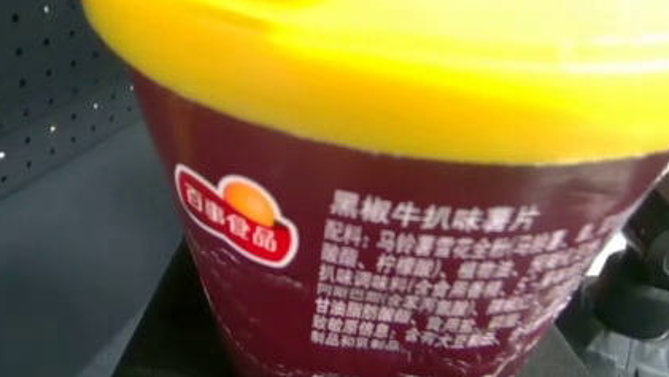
> At what distance from the camera does the point at (62, 53) appear?
Options: 37.6 centimeters | 17.4 centimeters
37.6 centimeters
> From this vantage point, how far off is the held chip can at pixel (415, 274)?
Options: 3.1 centimeters | 4.7 centimeters | 7.2 centimeters | 2.1 centimeters
4.7 centimeters
> Determine whether the point at (647, 315) or the point at (108, 347) is closer to the camera.
Options: the point at (108, 347) | the point at (647, 315)
the point at (108, 347)
> Estimate depth: the point at (53, 312).
Options: 13.8 centimeters | 32.3 centimeters | 21.1 centimeters
32.3 centimeters
> What's the camera's distance to the point at (11, 360)?
Options: 55.8 centimeters | 107.6 centimeters | 28.9 centimeters
28.9 centimeters
